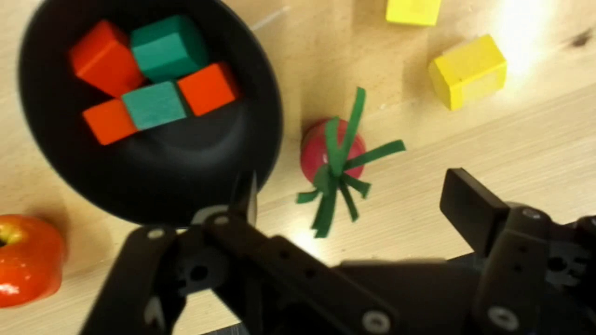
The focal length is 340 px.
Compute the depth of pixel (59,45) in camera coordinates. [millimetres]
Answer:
Roughly 220 millimetres.
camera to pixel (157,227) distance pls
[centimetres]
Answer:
Roughly 10.4 centimetres.
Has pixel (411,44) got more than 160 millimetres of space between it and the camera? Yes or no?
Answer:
Yes.
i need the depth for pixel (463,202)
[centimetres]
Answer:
Roughly 14.4 centimetres.
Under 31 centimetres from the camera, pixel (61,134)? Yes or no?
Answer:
Yes.
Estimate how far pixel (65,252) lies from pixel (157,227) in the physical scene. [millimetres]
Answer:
Roughly 289 millimetres.
